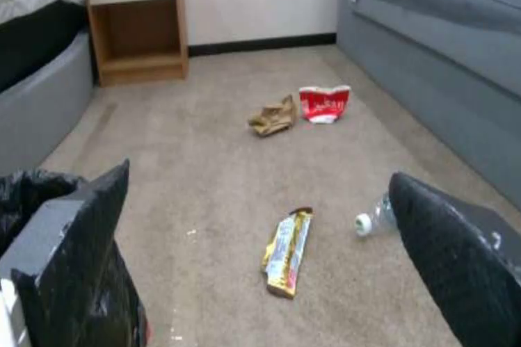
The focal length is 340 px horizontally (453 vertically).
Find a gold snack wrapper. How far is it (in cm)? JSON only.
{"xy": [282, 260], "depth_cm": 65.8}
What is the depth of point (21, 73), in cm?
102.3
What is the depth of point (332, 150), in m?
1.005
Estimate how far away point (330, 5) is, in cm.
184.7
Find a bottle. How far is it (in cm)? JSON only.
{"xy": [379, 222], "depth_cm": 72.1}
